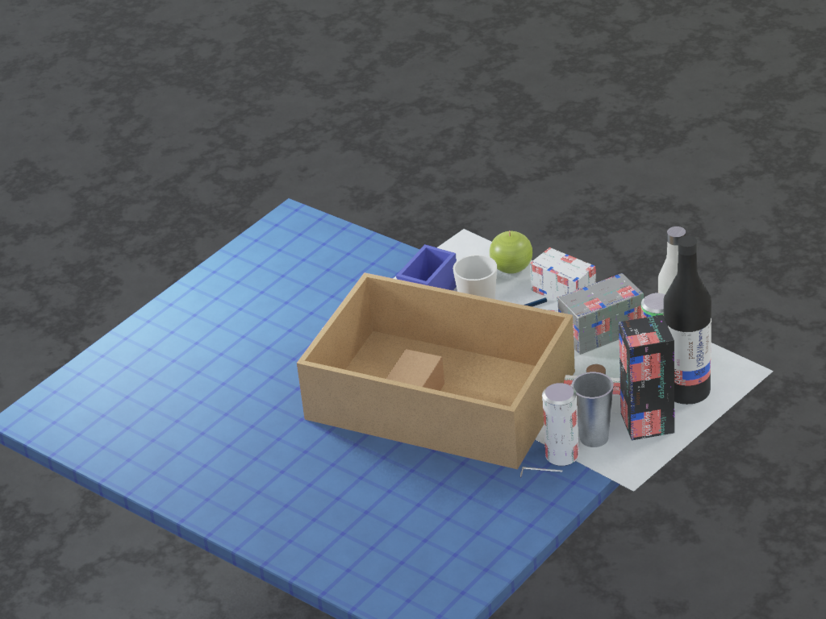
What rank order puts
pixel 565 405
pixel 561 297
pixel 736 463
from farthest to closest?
pixel 736 463 → pixel 561 297 → pixel 565 405

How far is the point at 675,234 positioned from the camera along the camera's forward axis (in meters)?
3.43

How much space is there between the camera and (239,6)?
19.593ft

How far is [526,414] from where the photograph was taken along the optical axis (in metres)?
3.34

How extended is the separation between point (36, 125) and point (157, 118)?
32.2 cm

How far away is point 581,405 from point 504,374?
0.810 ft

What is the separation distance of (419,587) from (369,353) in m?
0.58

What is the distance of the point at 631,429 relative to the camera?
337.1 cm

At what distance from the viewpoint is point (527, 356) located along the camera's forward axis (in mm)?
3548

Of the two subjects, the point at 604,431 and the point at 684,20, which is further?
the point at 684,20

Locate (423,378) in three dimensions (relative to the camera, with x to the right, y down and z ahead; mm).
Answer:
(18, 113, 3454)

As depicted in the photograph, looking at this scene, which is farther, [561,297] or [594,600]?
[594,600]

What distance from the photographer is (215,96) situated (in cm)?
558.7

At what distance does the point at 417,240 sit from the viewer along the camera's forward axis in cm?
498.8

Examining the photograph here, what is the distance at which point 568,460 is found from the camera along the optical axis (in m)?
3.34

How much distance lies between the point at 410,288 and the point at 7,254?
1.79m

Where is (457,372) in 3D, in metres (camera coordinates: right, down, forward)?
(0.075, 0.107, 3.554)

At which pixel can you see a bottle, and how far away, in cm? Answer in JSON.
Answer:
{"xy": [690, 326], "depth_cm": 335.0}
